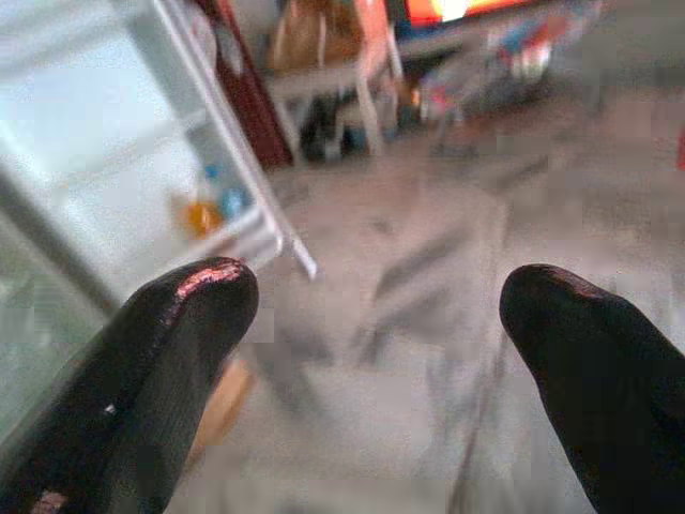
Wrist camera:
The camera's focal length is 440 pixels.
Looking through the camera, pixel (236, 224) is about 937 millimeters away.
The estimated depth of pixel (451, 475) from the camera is 797 millimeters.
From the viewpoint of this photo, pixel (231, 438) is 984 millimeters away.
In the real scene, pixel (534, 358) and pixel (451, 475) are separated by 818 millimeters, point to point.
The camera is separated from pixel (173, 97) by 845 millimeters.
